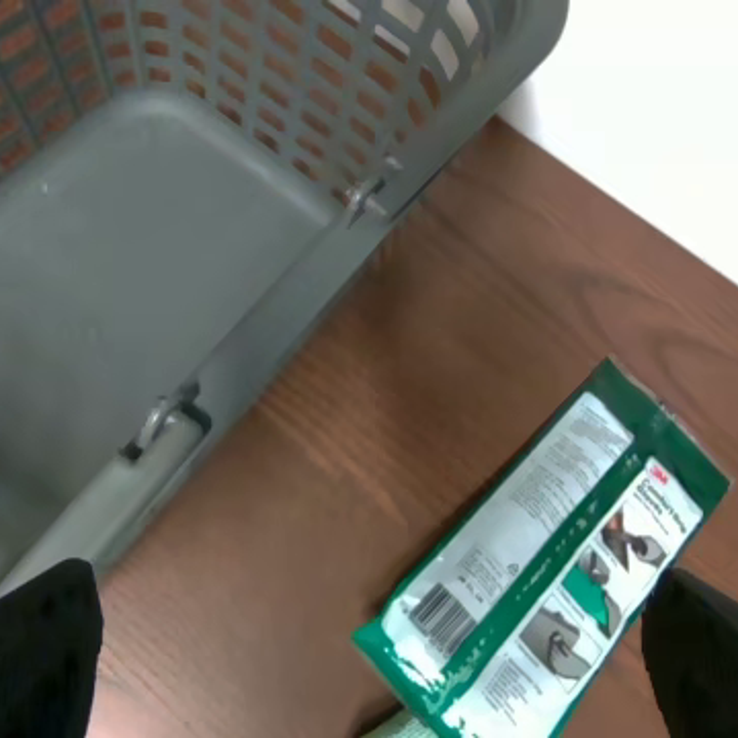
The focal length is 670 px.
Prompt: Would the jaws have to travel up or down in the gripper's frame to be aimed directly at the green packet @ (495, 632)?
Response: It's down.

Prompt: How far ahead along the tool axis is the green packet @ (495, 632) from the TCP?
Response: Around 9.3 in to go.

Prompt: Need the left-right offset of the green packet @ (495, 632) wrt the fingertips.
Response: Best guess: 2.9 in to the right.

